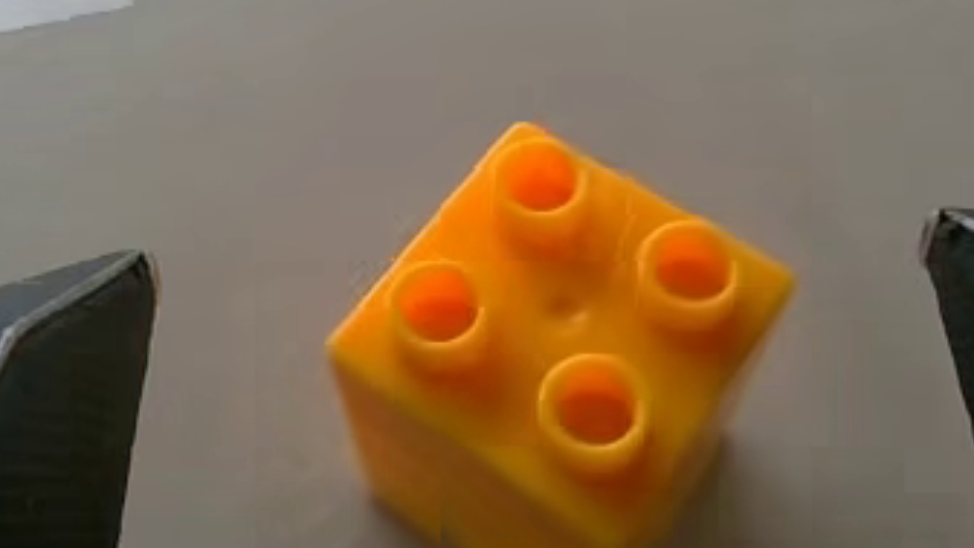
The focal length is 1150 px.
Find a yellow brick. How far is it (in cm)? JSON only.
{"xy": [560, 369], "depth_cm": 9.8}
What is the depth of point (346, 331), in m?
0.105
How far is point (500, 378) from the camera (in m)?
0.101
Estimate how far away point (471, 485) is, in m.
0.105
